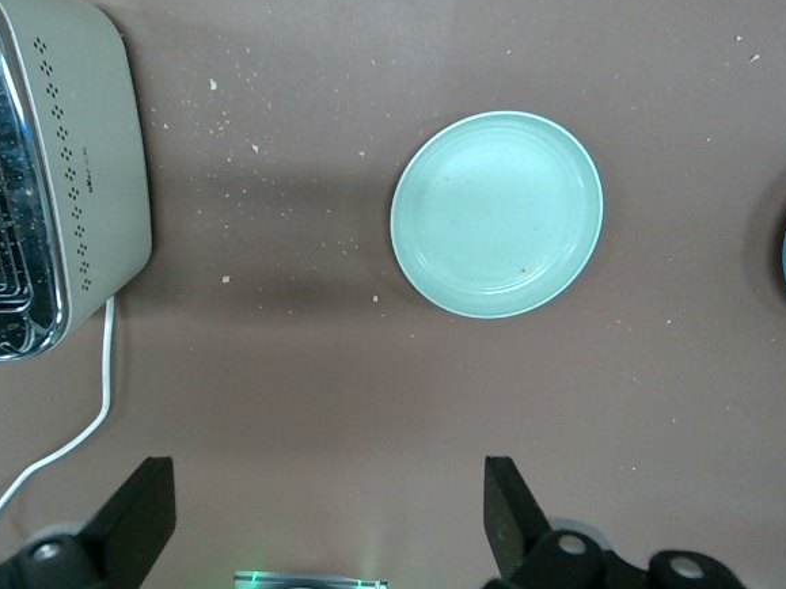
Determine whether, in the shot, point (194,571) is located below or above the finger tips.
Below.
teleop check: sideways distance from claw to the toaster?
Left 18.5 cm.
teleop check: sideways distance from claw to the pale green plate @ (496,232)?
Right 13.9 cm.
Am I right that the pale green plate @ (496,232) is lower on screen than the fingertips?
No.
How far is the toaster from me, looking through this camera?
About 35.3 cm.
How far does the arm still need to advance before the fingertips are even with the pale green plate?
About 35.8 cm.
